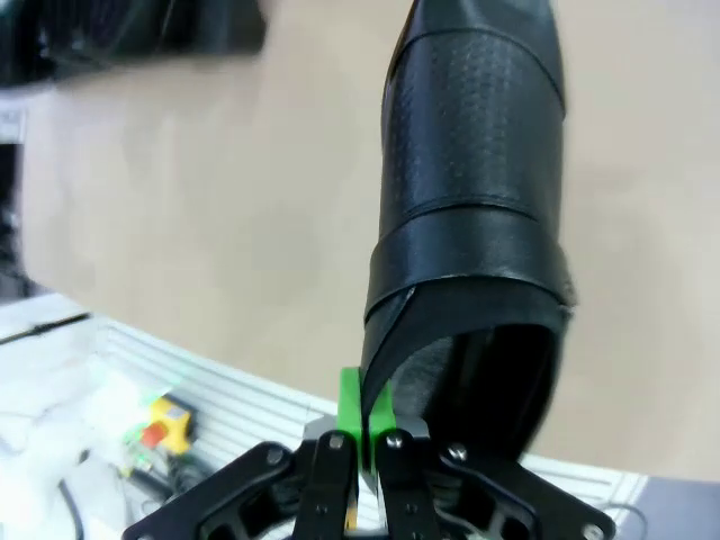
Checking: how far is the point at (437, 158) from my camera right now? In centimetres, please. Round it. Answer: 11 cm.
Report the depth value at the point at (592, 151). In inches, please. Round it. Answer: 12 in.
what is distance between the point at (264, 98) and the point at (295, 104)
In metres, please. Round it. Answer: 0.04 m.
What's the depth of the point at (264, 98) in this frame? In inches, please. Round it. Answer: 15 in.
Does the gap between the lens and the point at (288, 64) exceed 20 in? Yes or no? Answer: No.
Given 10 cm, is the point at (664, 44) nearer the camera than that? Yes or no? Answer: No.
